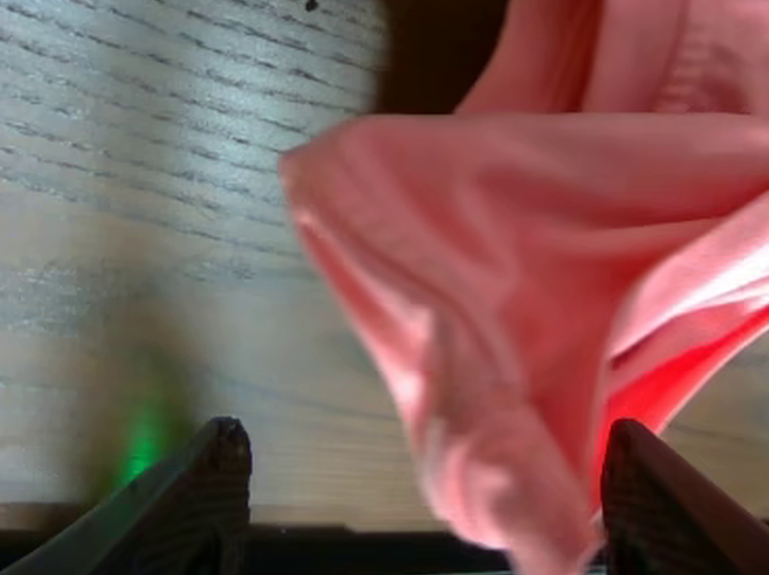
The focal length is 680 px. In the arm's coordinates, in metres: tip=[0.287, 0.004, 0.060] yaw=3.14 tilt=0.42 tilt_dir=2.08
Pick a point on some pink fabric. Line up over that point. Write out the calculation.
Pink fabric: at (755, 140)
Going straight down, the gripper lands at: (341, 124)
Gap right in the image ≈ 0.070 m
Gap up in the image ≈ 0.015 m (measured parallel to the ground, though from here the point appears below the landing spot)
Image right, in the arm's axes = (cos(yaw), sin(yaw)) = (cos(3.14), sin(3.14)) = (-1.000, 0.002)
Image up, in the arm's axes = (-sin(yaw), cos(yaw)) = (-0.002, -1.000)
Move = gap right * image right + gap up * image up = 0.070 * (-1.000, 0.002) + 0.015 * (-0.002, -1.000) = (-0.070, -0.015) m
Goal = tip + move = (0.287, 0.004) + (-0.070, -0.015) = (0.217, -0.011) m
Length of the move = sqrt((-0.070)^2 + (-0.015)^2) = 0.072 m
Lined up before the move (within 0.02 m)? 0.072 >= 0.02, so no
